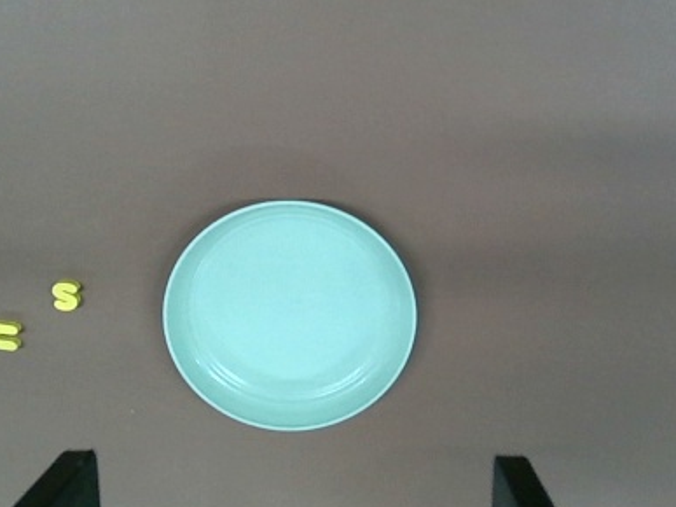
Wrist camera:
measured depth of the green plate located at [290, 317]	0.557 m.
measured depth of pixel [6, 369]	0.573 m.
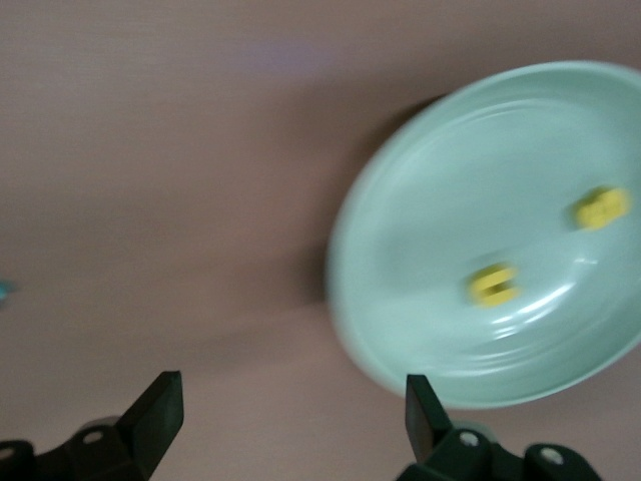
measured depth of the green plate located at [401, 302]	0.233 m.
measured depth of pixel [456, 278]	0.230 m.
